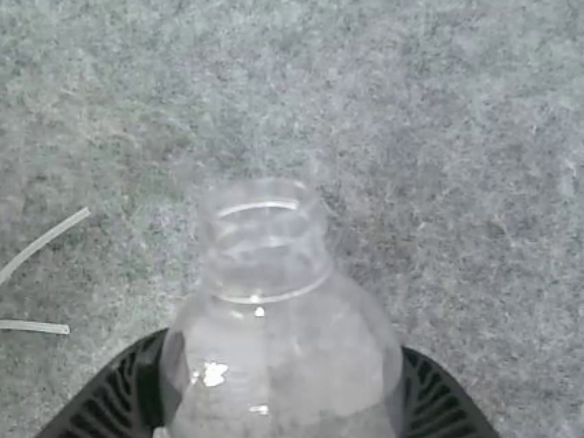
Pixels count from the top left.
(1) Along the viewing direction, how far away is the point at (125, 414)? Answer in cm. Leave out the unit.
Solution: 10.4
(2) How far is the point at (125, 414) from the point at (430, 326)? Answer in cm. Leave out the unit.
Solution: 12.8
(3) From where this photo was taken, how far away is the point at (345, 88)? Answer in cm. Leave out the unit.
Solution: 23.1
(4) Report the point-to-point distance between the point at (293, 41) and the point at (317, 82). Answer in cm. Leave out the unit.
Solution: 1.9
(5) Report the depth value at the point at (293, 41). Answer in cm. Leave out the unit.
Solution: 23.7
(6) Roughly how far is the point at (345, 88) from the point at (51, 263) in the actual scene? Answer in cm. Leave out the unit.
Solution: 12.4
